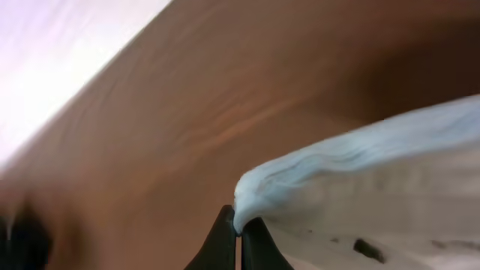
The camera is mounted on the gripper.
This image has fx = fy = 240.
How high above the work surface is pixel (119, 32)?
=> Around 3.1 centimeters
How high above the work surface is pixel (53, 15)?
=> Around 13.6 centimeters
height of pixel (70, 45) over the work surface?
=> Around 8.5 centimeters
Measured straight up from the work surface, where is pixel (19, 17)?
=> Around 17.1 centimeters
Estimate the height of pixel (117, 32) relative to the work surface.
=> Around 3.4 centimeters
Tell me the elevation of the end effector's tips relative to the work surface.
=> Around 18.9 centimeters
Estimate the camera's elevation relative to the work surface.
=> Around 27.4 centimeters
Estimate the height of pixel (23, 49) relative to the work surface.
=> Around 14.2 centimeters
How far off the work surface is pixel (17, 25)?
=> Around 16.8 centimeters
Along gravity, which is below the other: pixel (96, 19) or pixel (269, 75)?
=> Pixel (269, 75)
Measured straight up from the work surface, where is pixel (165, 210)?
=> Around 0.0 centimeters
